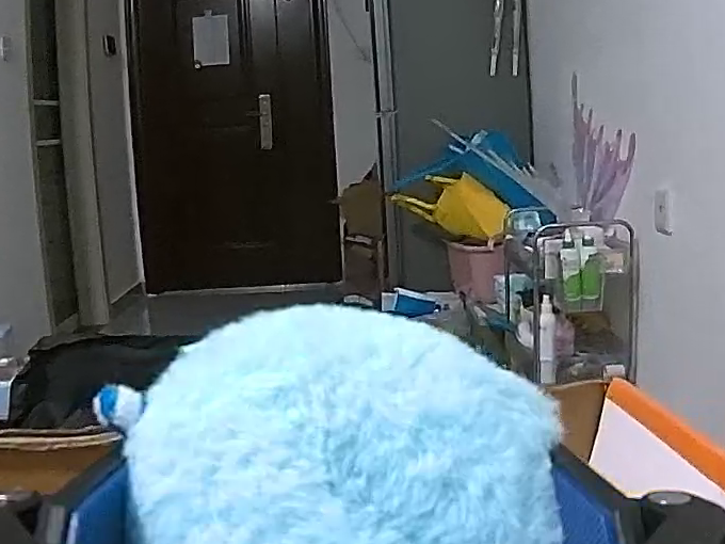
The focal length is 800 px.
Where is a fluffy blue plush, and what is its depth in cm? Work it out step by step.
Position in the image: (342, 484)
Opposite edges: (131, 496), (552, 482)
Size in pixels = √((552 - 131)² + (496 - 482)²) = 421 px
True size ≈ 6.5 cm
Distance from the camera = focal length × true size / size in pixels = 800 × 6.5 / 421 = 12.4 cm
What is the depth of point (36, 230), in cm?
316.7
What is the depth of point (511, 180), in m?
2.189
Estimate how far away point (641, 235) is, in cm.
173.8
